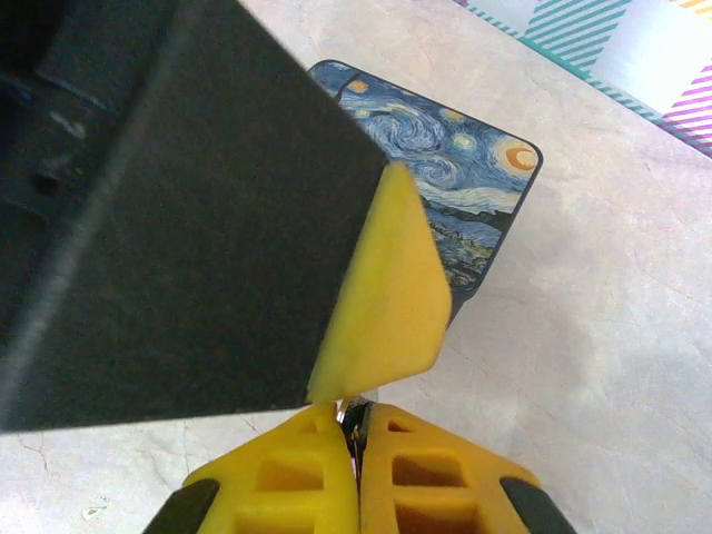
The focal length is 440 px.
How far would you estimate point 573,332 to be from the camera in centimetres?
29.9

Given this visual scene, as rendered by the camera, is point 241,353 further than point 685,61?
No

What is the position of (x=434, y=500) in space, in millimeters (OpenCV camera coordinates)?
(11, 31, 58)

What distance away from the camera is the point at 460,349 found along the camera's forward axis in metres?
0.289

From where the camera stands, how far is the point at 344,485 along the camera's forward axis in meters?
0.062

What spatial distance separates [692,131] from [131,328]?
1.737ft

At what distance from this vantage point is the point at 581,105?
0.425m

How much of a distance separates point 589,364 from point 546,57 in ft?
1.195

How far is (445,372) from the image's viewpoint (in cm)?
28.0

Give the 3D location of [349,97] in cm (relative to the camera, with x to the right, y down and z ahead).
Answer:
(-0.1, -11.7, 29.9)

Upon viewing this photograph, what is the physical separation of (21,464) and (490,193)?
308 millimetres

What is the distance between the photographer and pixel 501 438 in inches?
10.27

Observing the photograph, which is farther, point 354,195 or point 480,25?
point 480,25

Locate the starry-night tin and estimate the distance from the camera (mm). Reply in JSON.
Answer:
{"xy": [467, 189], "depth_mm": 261}

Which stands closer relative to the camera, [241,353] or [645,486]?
[241,353]

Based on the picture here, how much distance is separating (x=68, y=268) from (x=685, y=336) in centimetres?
37.0

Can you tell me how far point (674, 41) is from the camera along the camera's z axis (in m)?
0.392

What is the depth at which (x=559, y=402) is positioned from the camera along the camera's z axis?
274mm
